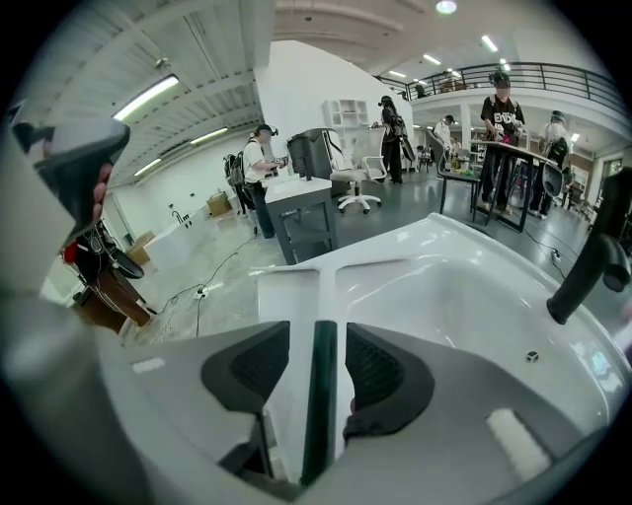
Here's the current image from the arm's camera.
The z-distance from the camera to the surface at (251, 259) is 174.2 centimeters.
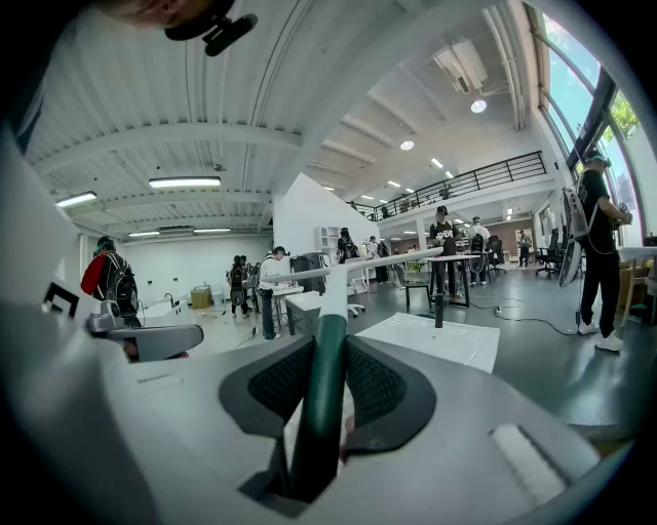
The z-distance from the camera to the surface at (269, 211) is 397.0 centimeters.
